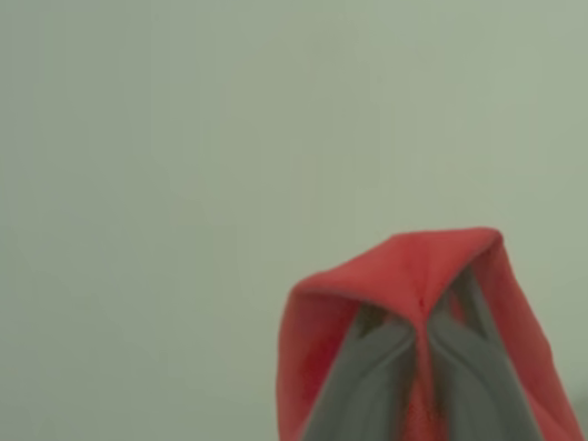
Along the camera's viewing axis, the spot at pixel (345,77) is 18.6 in out.
Along the camera's viewing axis, the spot at pixel (97,130) is 17.3 in out.
Along the camera's viewing axis, the pale wall @ (178,22) is 17.3 in out.
Along the camera's viewing axis, the spot at pixel (45,350) is 18.2 in out.
Along the camera's viewing axis, the spot at pixel (72,117) is 17.2 in out.
Along the camera's viewing axis, the spot at pixel (499,148) is 20.3 in out.
